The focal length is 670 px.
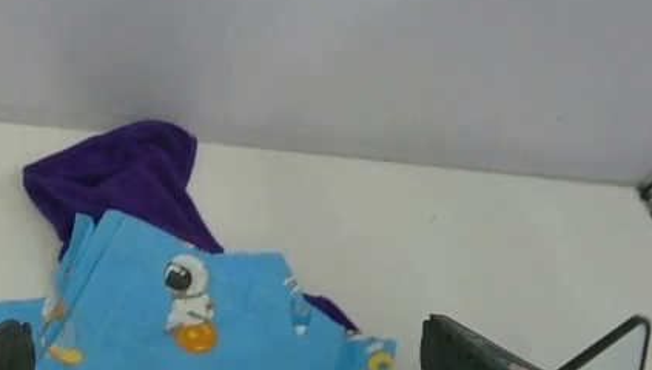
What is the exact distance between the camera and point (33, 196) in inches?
21.93

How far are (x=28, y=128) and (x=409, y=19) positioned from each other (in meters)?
0.381

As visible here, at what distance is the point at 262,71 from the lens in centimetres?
67.0

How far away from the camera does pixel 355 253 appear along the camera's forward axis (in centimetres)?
67.2

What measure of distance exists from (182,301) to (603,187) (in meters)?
0.609

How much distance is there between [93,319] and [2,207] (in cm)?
14.7

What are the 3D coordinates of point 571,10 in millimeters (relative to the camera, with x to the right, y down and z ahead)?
(235, -168, 705)

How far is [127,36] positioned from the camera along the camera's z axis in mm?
601

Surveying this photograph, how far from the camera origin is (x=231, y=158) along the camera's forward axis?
2.292ft

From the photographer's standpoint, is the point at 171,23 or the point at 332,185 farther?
the point at 332,185

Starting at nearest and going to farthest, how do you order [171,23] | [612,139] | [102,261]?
[102,261] → [171,23] → [612,139]

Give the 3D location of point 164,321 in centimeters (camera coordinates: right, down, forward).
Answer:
(-12.8, 10.8, 51.0)

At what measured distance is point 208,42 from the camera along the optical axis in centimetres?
62.7

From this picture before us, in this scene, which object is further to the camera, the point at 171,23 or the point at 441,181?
the point at 441,181

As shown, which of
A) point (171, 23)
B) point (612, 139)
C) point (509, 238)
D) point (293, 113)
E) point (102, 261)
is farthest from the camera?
point (612, 139)

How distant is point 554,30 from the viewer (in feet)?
2.363

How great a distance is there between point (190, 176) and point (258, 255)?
0.133 m

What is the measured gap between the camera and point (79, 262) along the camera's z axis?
1.673 feet

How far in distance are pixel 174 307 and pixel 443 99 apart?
0.389 metres

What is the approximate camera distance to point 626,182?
95.4cm

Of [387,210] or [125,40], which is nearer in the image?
[125,40]

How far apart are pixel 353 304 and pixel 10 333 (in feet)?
1.704

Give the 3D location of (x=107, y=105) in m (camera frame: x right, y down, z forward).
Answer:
(-0.219, -0.080, 0.652)
